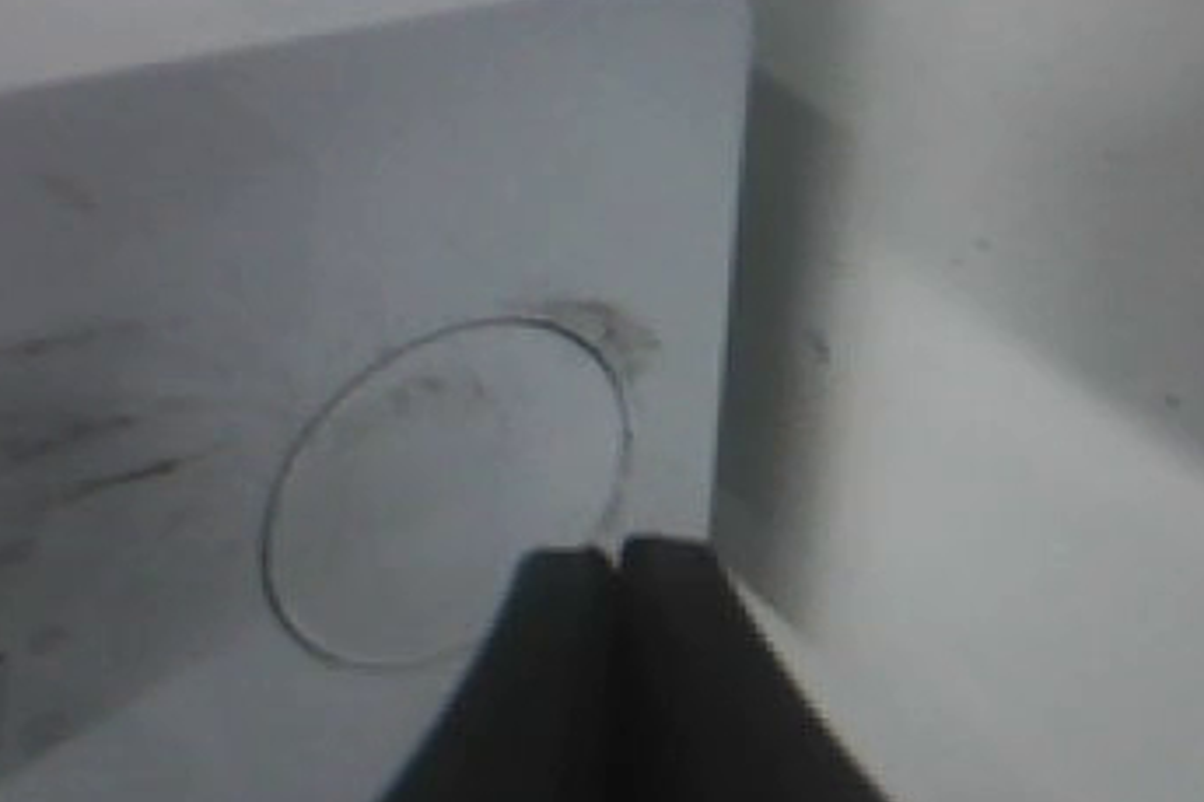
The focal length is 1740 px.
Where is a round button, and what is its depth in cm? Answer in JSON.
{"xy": [449, 492], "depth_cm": 15.2}
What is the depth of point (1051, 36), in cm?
14.3
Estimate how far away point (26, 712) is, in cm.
13.8
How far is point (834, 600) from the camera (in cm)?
18.9
